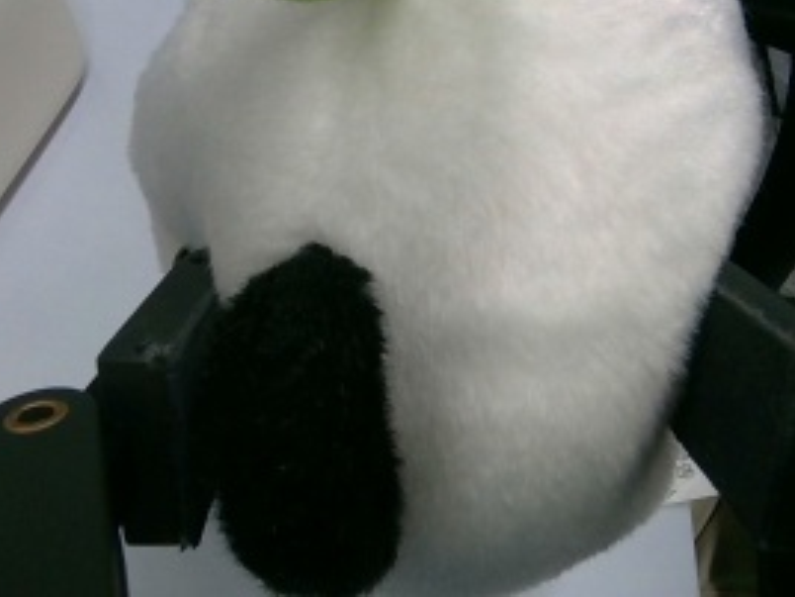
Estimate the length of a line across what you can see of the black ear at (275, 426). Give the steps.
Actual span ≈ 2.1 cm
Opposite edges: (203, 436), (385, 413)
Span in the image = √((385 - 203)² + (436 - 413)²) = 183 px
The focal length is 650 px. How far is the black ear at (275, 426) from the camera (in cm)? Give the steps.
Depth = focal length × actual span / span in the image = 650 × 2.1 / 183 = 7.5 cm
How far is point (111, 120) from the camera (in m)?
0.33
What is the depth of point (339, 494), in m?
0.07
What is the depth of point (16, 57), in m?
0.28
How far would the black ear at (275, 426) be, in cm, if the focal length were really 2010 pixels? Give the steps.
Depth = focal length × actual span / span in the image = 2010 × 2.1 / 183 = 23.1 cm
